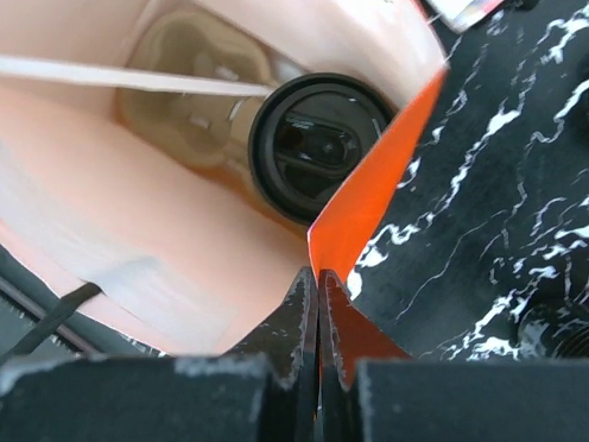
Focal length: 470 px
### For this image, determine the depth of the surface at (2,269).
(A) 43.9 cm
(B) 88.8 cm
(A)

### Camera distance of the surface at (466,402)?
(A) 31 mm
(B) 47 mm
(A)

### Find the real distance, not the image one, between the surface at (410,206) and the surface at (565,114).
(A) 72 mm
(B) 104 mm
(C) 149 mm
(C)

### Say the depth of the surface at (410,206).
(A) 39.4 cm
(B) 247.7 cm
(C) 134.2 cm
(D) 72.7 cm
(A)

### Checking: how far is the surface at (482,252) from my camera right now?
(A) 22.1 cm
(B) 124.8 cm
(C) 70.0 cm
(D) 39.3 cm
(D)

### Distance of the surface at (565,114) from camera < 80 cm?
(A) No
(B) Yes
(B)

